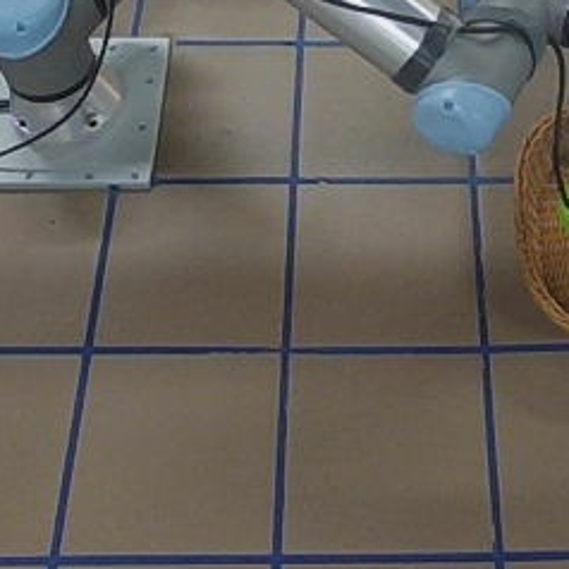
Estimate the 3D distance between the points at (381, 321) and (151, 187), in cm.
36.3
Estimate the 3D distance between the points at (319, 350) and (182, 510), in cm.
23.6
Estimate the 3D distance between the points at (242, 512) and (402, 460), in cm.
18.7
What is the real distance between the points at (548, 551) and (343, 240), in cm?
44.5
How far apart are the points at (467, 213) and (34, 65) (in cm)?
56.7
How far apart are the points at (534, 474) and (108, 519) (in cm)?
47.4
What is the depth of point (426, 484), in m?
0.985
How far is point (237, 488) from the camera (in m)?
0.984
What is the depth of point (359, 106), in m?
1.247
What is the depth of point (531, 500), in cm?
97.6
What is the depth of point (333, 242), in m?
1.138
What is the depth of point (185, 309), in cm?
109.2
